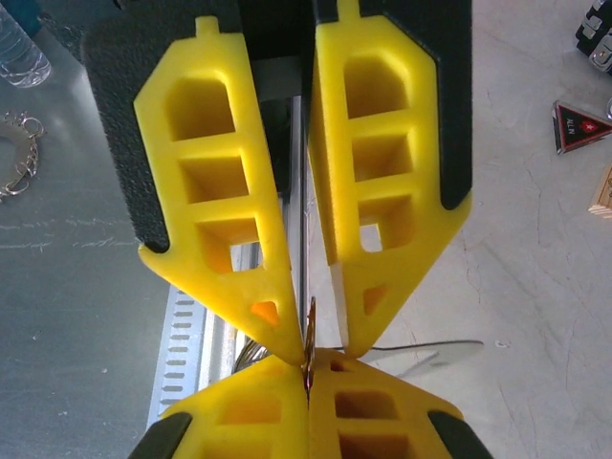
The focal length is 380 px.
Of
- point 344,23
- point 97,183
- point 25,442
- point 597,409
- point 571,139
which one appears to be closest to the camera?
point 344,23

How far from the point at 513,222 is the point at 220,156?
0.368 meters

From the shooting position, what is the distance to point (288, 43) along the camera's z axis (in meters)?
0.095

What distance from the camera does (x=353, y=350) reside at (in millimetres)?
74

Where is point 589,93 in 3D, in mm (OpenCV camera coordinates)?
(322, -154, 416)

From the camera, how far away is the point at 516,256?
0.345m

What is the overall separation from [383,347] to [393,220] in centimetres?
27.1

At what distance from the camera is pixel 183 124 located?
67 mm

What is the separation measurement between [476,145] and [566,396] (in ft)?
0.816

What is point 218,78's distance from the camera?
6.2 cm

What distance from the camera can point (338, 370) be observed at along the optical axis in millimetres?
80

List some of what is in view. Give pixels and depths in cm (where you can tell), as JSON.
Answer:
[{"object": "dark triangular tag", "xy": [582, 123], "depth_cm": 39.0}, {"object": "keyring", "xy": [310, 346]}]

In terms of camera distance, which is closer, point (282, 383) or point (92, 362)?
point (282, 383)

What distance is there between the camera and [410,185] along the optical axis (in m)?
0.068

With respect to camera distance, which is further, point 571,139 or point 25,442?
point 571,139

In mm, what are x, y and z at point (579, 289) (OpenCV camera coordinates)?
(244, 51, 326)

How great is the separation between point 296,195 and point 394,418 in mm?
347

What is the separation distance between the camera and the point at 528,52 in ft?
1.489
